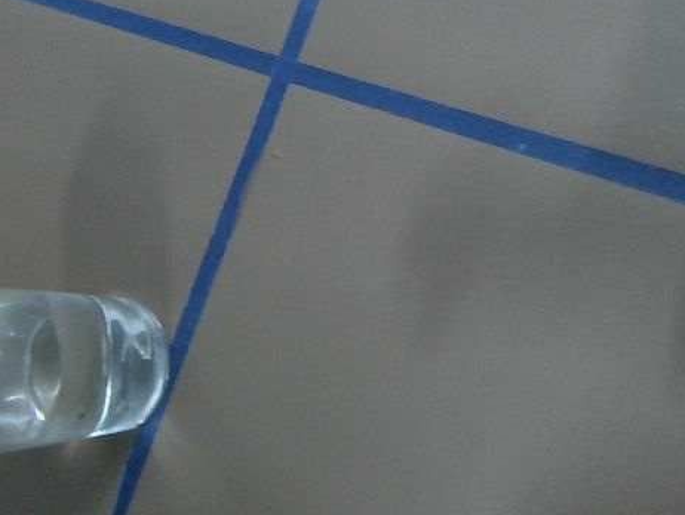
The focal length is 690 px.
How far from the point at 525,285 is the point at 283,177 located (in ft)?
0.374

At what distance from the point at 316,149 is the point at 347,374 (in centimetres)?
9.6

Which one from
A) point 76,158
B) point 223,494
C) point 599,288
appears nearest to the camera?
point 599,288

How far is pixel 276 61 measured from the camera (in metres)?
0.305

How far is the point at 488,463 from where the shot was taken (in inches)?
10.08

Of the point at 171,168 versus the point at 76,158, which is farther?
the point at 76,158

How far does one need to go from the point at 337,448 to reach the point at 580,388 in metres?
0.099

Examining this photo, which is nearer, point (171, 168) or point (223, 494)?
point (223, 494)

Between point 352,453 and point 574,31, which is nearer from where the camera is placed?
point 574,31

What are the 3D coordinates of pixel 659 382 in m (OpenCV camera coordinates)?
(0.109, 0.043, 0.234)

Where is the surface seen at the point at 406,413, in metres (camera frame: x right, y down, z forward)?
(0.025, 0.060, 0.270)

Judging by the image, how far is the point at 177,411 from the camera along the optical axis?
1.026ft

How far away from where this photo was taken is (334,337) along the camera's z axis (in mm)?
285

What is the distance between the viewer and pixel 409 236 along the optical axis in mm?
274

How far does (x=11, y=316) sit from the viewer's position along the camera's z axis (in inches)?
10.21

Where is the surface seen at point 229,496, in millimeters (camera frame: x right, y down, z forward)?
(-48, 100, 299)

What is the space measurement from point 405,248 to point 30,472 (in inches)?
8.48

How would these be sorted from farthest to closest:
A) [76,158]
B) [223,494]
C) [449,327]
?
1. [76,158]
2. [223,494]
3. [449,327]

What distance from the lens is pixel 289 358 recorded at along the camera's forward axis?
29.2cm

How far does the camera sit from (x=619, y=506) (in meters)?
0.237

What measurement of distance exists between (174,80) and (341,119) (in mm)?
92

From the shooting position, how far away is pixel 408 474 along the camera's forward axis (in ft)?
0.880

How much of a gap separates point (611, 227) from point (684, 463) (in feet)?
0.273
